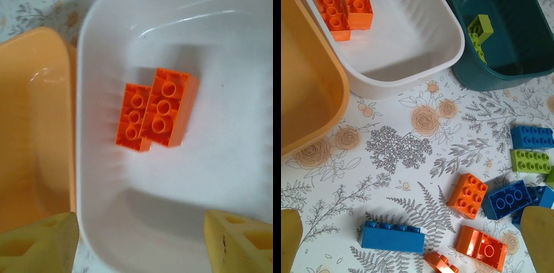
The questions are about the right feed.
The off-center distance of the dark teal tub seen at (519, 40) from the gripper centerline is 7.5 inches to the right.
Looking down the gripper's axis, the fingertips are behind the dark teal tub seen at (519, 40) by 13.6 inches.
